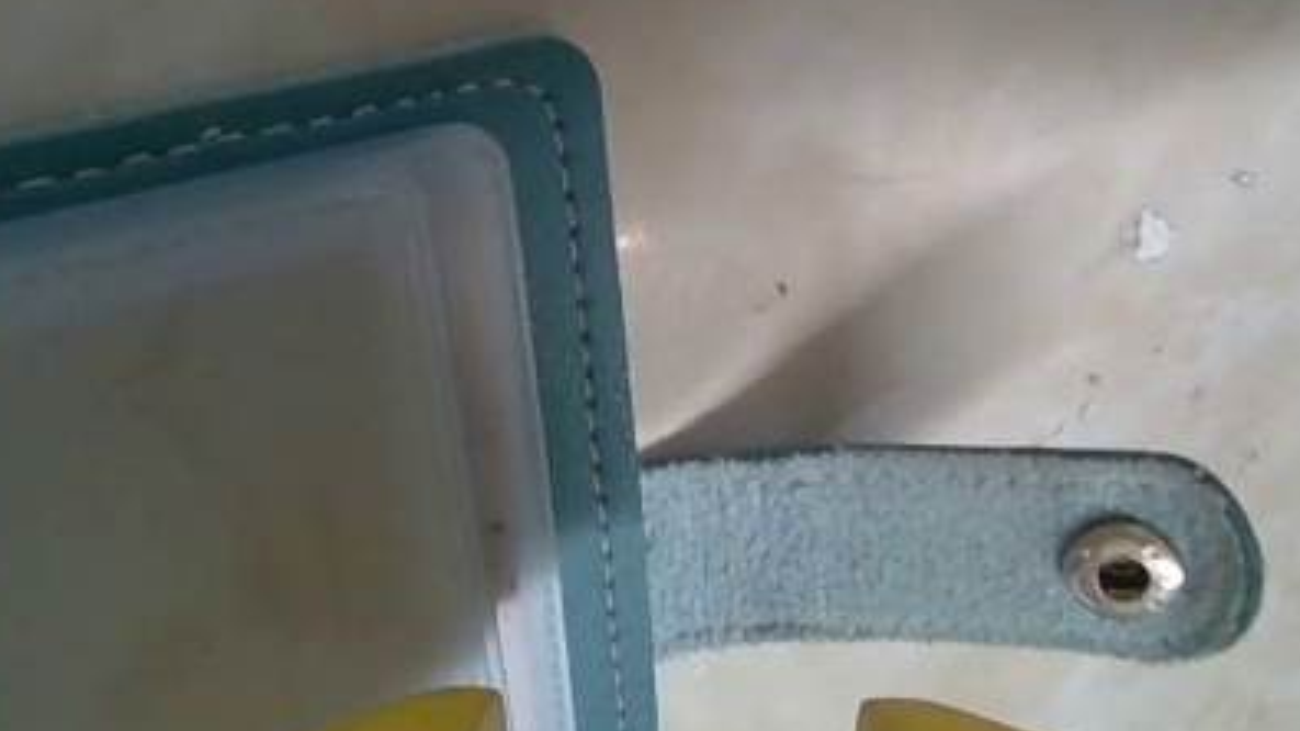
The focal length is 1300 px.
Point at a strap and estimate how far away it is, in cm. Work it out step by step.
Position in the image: (959, 554)
Opposite edges: (649, 550), (1261, 554)
Size in the image = sqrt((1261 - 649)^2 + (554 - 550)^2) = 612 px
Actual size: about 5.4 cm
Distance from the camera = focal length * actual size / size in the image = 1300 * 5.4 / 612 = 11.5 cm
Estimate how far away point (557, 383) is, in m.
0.106
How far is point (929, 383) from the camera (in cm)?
13.6
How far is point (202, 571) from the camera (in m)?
0.094
